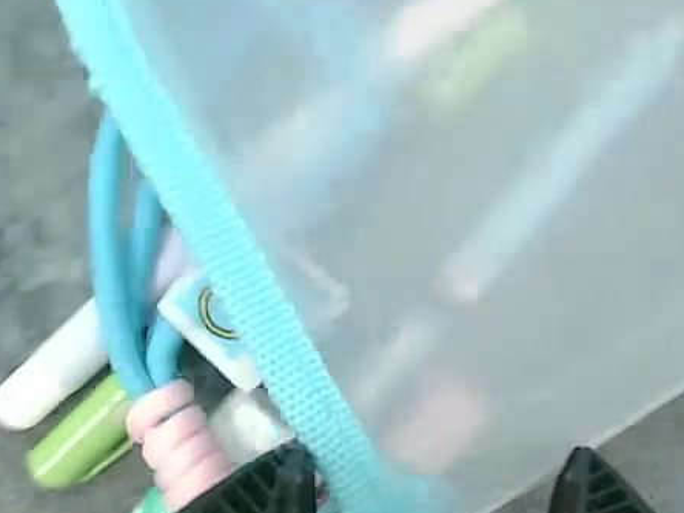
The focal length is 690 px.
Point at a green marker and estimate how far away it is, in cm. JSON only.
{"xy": [77, 429], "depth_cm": 14.9}
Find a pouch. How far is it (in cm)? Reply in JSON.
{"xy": [555, 213], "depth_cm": 15.7}
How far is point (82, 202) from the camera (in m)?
0.148
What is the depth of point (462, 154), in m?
0.152
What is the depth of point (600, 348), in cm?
16.6
